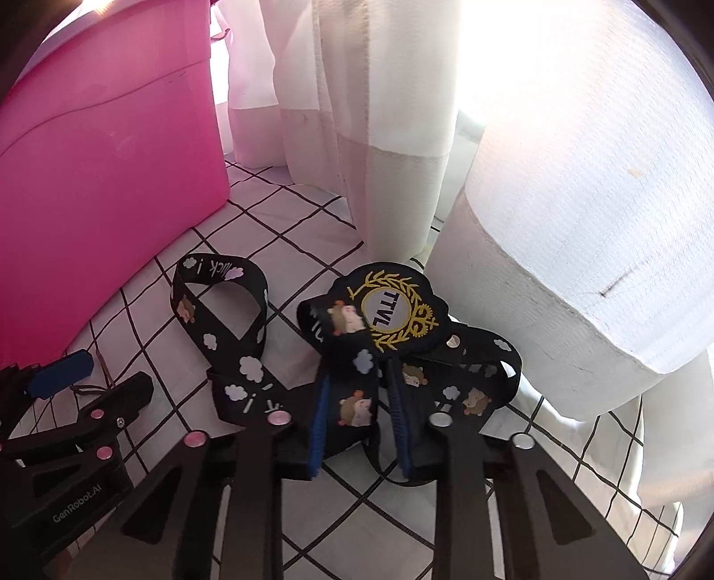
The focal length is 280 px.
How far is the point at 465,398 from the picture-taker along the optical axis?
0.107 metres

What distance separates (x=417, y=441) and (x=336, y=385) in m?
0.039

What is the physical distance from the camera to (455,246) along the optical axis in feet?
0.340

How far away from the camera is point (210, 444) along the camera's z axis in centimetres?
6.3

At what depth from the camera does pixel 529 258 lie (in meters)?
0.067

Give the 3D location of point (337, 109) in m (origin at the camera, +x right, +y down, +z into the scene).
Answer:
(-0.011, -0.096, 0.110)

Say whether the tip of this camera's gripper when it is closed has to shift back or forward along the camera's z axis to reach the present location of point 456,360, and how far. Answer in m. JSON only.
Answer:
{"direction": "back", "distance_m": 0.023}

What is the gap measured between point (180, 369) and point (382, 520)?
12.0cm

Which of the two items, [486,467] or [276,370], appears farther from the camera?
[276,370]

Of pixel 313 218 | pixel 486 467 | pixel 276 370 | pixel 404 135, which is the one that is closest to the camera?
pixel 486 467

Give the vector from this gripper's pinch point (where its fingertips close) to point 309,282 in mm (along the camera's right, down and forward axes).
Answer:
(-28, -49, 20)

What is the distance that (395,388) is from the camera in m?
0.091

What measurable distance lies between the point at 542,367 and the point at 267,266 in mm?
151

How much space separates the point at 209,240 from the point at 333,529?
18.8 cm

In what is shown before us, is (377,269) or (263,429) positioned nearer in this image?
(263,429)

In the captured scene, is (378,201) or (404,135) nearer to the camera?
(404,135)

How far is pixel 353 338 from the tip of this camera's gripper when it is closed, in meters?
0.041

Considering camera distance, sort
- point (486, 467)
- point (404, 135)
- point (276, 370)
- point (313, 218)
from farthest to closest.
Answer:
point (313, 218) → point (276, 370) → point (404, 135) → point (486, 467)

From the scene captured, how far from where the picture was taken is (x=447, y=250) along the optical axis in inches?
4.40

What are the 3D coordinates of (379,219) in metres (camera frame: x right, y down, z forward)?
(0.010, -0.044, 0.138)

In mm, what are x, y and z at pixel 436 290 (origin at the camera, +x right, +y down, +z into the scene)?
(38, -7, 130)

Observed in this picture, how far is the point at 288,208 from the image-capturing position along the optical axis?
0.188 m

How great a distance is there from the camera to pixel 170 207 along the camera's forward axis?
0.487 ft

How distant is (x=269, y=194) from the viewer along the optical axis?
0.198 meters

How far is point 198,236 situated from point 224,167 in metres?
0.056

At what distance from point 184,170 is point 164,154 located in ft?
0.070

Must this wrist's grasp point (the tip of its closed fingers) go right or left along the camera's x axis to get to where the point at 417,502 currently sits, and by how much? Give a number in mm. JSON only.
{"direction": "right", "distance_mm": 23}
